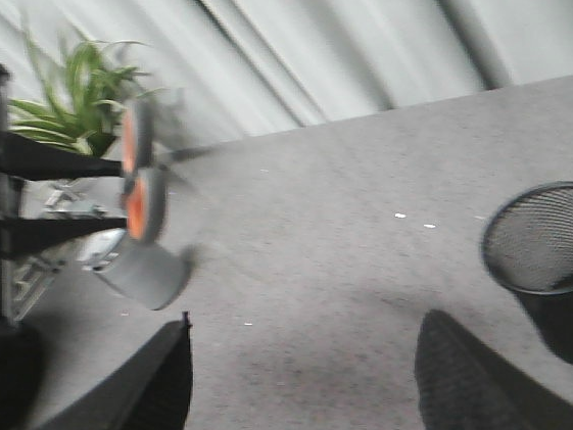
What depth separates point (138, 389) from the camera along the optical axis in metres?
0.082

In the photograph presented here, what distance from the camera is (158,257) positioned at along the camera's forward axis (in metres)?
0.746

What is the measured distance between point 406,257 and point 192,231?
0.471 m

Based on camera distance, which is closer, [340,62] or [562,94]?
[562,94]

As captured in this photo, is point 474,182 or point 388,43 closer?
point 474,182

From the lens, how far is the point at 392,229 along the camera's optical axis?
0.553m

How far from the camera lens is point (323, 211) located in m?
0.664

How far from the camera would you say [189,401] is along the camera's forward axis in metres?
0.106

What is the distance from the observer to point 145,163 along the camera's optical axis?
0.932 feet

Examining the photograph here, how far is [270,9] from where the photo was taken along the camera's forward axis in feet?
2.261

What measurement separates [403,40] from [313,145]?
0.244m

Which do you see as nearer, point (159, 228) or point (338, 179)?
point (159, 228)

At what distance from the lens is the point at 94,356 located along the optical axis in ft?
2.638

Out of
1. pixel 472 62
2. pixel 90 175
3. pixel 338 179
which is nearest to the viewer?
pixel 90 175

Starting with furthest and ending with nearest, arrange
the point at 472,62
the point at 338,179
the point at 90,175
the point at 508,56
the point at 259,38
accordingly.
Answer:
the point at 259,38 > the point at 338,179 > the point at 472,62 > the point at 508,56 > the point at 90,175

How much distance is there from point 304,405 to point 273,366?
0.236 feet

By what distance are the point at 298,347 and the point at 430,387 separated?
0.432m

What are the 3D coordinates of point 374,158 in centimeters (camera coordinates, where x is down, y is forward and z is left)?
(-7.6, 67.1, -11.9)

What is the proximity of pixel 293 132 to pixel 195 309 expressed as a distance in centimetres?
36.3

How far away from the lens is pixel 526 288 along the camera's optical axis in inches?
11.39

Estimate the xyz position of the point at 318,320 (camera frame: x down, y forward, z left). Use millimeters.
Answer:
(112, 531, -34)

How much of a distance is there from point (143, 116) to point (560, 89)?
0.454m

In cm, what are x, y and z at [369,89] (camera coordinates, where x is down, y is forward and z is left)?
(-18.6, 73.9, -12.3)
